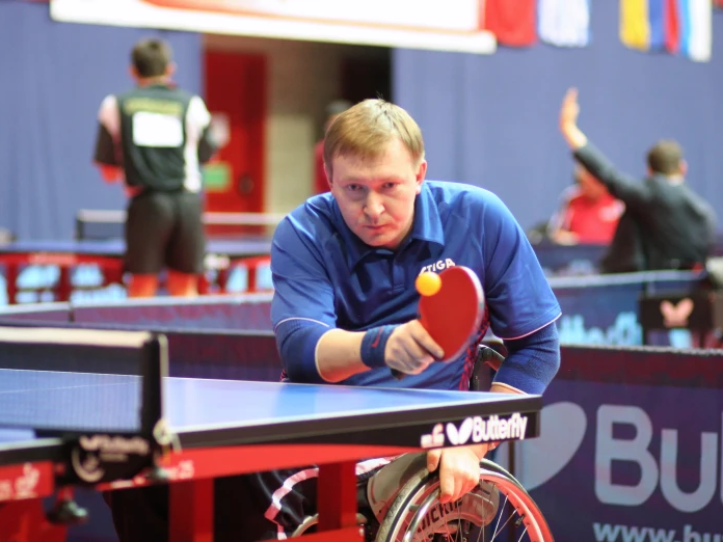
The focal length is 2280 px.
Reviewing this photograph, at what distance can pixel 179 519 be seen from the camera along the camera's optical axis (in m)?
3.66

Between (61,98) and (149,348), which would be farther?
(61,98)

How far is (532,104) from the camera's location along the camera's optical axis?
88.0 ft

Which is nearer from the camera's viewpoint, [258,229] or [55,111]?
[55,111]

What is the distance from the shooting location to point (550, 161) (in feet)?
89.3

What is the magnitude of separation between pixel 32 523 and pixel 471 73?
73.5 feet

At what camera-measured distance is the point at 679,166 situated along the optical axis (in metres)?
14.0

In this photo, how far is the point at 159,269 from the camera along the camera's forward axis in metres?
12.7

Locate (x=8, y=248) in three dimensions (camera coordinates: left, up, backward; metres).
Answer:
(2.09, 0.13, -13.49)

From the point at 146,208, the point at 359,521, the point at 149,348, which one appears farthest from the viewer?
the point at 146,208

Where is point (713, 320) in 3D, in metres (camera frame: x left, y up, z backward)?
(-1.70, -0.24, -11.01)

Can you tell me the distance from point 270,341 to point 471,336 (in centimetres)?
387

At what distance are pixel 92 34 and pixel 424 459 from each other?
55.0 ft

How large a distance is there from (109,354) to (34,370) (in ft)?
0.56

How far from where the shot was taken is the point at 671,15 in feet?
92.2

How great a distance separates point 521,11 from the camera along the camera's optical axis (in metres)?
25.4

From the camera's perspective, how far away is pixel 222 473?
3.13m

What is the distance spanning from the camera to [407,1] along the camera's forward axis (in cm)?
2330

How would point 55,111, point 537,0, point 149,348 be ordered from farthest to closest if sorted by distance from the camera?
point 537,0, point 55,111, point 149,348

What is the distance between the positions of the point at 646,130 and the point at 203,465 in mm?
26090

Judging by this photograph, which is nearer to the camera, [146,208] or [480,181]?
[146,208]

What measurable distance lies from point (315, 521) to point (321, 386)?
0.25 metres

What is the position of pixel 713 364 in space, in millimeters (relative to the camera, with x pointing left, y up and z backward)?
(-988, -264, -6406)
